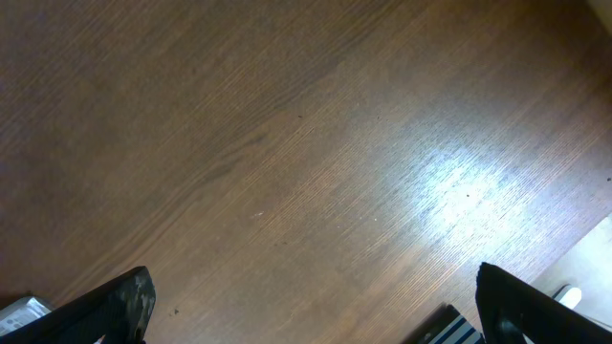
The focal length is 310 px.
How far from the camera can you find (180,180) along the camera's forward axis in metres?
0.341

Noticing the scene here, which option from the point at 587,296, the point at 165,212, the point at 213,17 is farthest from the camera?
the point at 587,296

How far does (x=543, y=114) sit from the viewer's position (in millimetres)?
369

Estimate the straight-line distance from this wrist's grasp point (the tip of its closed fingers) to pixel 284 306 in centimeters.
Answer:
30.8

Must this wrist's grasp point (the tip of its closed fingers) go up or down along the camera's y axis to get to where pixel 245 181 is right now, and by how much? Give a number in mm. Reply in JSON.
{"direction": "up", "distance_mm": 23}

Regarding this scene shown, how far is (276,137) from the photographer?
0.344m

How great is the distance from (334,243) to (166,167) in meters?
0.208

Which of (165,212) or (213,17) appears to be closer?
(213,17)

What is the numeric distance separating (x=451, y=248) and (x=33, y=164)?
1.590ft

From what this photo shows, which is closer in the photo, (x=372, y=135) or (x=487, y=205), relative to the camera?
(x=372, y=135)

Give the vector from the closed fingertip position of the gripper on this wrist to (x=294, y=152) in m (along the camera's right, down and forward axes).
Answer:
(-0.010, -0.056, 0.253)

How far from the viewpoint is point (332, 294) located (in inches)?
14.87

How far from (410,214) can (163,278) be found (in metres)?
0.299

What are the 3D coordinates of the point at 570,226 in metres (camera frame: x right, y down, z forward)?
(0.345, 0.072, 0.396)

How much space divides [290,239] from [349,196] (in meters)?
0.085

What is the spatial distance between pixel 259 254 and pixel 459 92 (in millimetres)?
298

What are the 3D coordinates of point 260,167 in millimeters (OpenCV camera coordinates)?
(-48, -4, 347)

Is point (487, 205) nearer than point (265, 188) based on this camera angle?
No

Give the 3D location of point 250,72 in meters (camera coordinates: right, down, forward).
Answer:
(-0.057, -0.106, 0.331)

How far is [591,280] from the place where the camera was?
598 millimetres

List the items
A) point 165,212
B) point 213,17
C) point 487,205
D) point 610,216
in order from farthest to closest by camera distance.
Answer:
point 610,216
point 487,205
point 165,212
point 213,17

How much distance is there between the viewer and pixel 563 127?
0.374 metres

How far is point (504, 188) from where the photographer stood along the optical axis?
0.379 meters

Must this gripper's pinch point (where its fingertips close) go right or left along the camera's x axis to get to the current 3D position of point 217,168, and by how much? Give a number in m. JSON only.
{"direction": "left", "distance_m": 0.094}

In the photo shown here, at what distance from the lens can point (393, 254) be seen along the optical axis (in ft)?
1.240

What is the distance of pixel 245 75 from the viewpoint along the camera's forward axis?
0.332 m

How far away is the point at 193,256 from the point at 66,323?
0.310 meters
